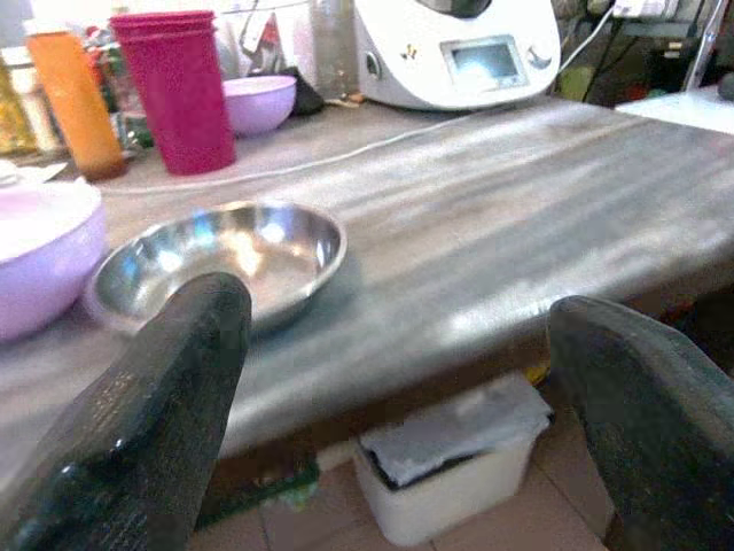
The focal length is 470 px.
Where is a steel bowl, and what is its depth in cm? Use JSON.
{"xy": [283, 247], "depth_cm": 33.8}
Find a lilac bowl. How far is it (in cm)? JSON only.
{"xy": [258, 102], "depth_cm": 61.1}
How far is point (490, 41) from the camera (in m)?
0.650
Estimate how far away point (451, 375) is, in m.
0.258
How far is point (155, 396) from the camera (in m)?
0.062
